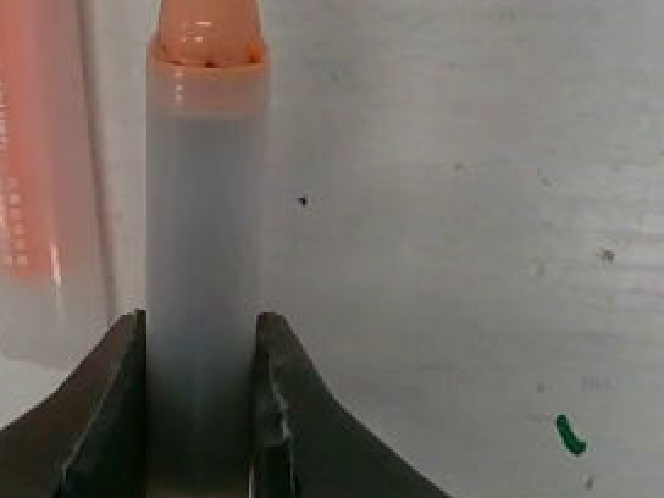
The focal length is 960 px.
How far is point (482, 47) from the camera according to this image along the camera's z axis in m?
0.162

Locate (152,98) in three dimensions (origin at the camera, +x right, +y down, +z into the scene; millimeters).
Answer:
(-20, -17, 105)

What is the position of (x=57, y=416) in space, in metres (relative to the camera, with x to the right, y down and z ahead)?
(-0.029, 0.018, 0.099)

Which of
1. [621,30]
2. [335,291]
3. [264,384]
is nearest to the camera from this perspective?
[264,384]

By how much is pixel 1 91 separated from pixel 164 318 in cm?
7.2

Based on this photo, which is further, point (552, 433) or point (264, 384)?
point (552, 433)

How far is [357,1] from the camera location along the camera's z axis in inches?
6.43

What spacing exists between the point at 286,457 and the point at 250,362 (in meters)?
0.032

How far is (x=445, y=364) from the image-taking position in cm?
17.9

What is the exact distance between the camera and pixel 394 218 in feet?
0.567

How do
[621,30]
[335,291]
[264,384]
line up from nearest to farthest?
[264,384] → [621,30] → [335,291]

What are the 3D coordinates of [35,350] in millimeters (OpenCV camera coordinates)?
(-60, 20, 188)

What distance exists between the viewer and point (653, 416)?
0.175m

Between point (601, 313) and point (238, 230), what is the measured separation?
0.085 meters

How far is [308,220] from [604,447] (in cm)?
6.7

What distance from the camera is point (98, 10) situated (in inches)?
6.73

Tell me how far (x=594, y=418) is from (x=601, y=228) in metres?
0.035

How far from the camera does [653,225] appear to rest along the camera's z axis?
166mm

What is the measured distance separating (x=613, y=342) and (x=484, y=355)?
2.2 cm

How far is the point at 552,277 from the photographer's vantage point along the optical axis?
0.171 m

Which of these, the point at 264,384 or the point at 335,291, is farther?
the point at 335,291

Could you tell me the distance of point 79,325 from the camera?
0.185 meters
